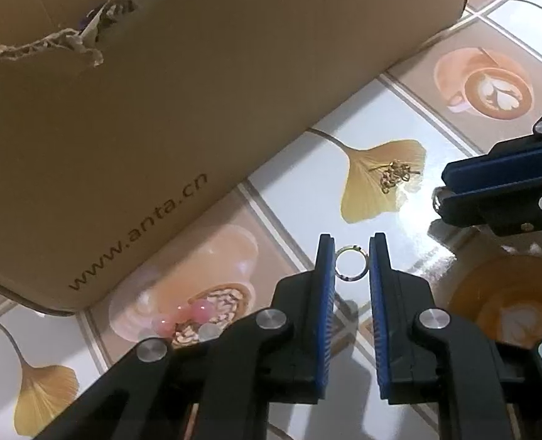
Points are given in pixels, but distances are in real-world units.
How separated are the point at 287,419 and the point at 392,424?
37mm

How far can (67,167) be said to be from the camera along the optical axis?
0.102 metres

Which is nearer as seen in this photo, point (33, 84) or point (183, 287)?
point (33, 84)

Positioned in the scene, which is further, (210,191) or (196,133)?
(210,191)

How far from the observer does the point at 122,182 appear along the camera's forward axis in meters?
0.123

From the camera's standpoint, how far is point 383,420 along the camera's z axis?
12.2cm

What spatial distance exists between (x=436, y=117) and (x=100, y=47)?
0.156 meters

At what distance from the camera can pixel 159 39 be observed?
93 millimetres

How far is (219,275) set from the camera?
0.519ft

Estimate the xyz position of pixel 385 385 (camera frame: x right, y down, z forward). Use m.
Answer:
(0.021, 0.034, 0.070)

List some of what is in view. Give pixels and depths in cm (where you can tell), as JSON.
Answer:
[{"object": "small gold ring", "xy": [352, 262]}, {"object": "open cardboard box", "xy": [200, 54], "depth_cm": 10.6}]

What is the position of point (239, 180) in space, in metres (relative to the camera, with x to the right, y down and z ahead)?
(-0.014, -0.017, 0.172)

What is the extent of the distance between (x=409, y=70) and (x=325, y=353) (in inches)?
6.68

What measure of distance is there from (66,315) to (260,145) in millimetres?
118

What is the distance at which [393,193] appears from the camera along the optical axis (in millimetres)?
161

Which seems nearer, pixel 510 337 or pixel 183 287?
pixel 510 337

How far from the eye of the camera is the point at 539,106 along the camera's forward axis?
16.6 cm

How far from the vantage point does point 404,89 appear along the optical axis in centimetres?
18.5
